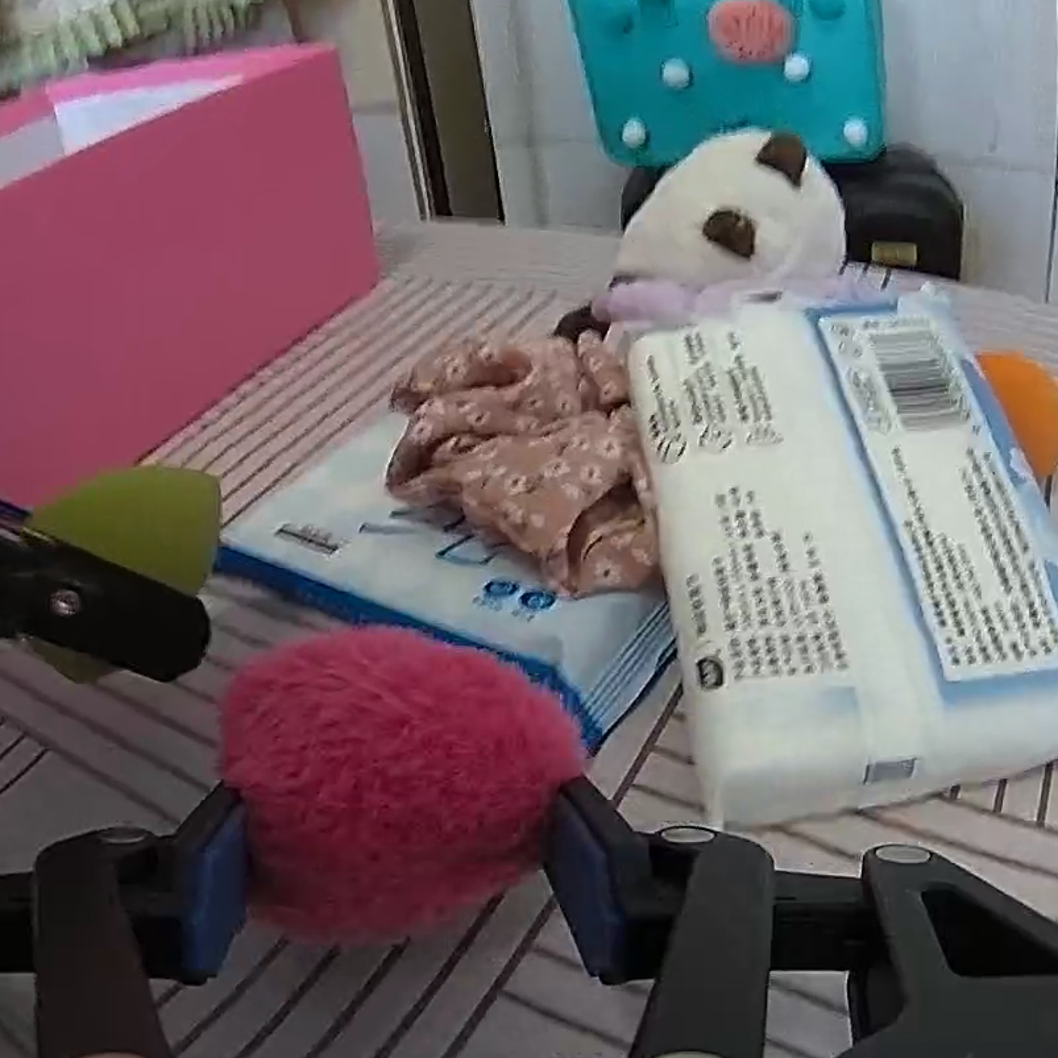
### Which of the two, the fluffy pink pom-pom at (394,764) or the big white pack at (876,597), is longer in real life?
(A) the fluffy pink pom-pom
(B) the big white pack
(B)

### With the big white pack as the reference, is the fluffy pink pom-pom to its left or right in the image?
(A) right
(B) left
(B)

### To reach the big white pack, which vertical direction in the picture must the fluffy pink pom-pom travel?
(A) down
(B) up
(B)

